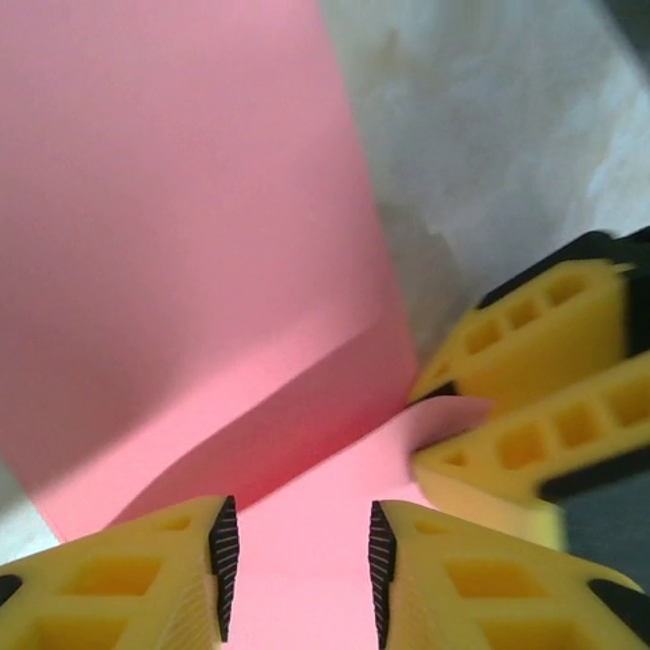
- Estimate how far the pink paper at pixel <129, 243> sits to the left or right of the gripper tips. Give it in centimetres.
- 3.4 centimetres to the left
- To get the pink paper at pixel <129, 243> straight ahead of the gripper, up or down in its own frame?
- up
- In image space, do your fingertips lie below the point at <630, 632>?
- no
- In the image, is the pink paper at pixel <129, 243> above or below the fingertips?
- above
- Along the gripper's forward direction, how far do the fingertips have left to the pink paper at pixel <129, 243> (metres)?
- 0.031 metres
